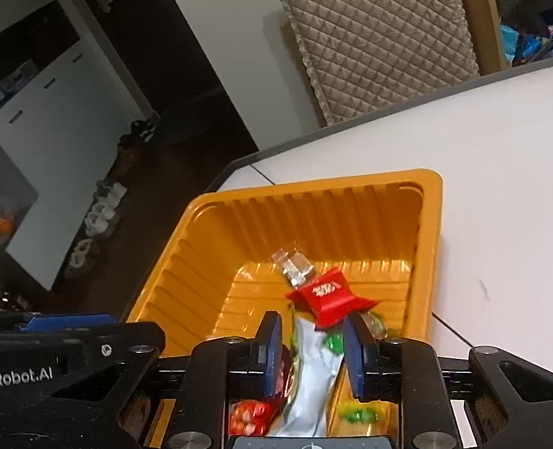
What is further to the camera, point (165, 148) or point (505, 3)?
point (165, 148)

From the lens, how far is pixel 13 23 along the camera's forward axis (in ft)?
6.26

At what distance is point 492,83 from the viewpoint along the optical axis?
0.42 metres

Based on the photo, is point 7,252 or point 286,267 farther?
point 7,252

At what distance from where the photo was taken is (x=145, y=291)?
30.9cm

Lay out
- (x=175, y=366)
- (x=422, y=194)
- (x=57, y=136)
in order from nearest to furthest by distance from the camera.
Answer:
(x=175, y=366) → (x=422, y=194) → (x=57, y=136)

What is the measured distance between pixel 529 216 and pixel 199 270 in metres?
0.27

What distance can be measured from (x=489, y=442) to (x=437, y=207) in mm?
208

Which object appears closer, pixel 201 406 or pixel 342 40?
pixel 201 406

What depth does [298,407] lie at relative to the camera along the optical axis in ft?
0.76

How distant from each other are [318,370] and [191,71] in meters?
2.85

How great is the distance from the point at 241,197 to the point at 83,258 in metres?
1.93

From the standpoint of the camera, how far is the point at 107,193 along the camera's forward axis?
7.687ft

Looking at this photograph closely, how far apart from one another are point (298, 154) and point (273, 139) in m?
1.01

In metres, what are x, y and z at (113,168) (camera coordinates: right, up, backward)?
(-1.056, 0.359, -2.536)

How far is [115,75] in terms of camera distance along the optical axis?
273.1 centimetres

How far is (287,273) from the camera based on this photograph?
330mm

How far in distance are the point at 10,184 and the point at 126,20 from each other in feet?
4.72

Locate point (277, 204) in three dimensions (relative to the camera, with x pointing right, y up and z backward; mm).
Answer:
(1, 16, -326)

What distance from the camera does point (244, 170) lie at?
0.51 meters

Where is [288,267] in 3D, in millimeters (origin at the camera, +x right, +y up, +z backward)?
(10, -34, -331)

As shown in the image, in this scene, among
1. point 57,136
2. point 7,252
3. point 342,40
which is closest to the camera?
point 342,40

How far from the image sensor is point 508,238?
0.28m
